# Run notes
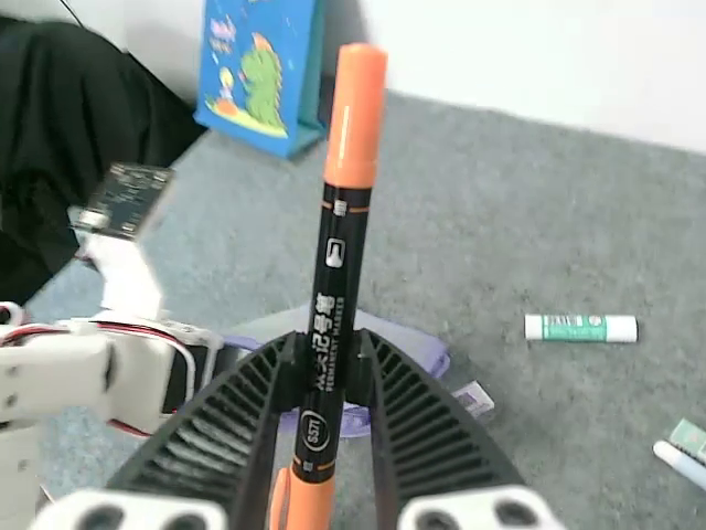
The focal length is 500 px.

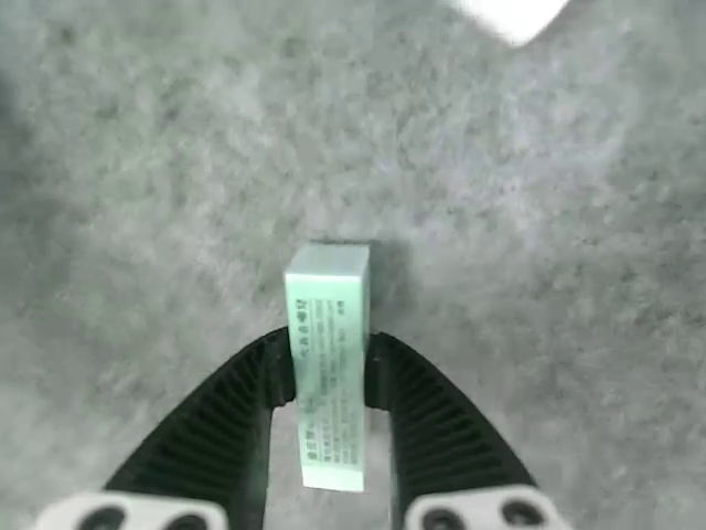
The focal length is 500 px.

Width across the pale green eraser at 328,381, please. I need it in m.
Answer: 0.016
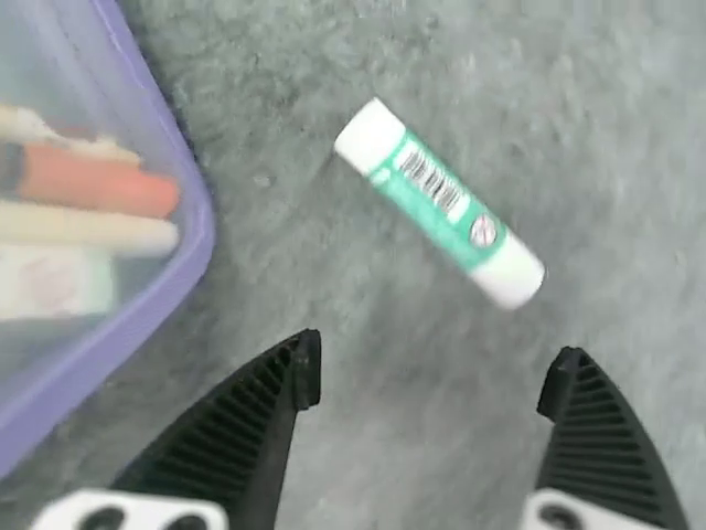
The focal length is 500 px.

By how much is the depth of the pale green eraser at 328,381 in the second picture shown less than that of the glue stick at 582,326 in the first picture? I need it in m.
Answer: 0.300
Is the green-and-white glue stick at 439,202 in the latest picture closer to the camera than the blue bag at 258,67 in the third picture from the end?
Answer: Yes.
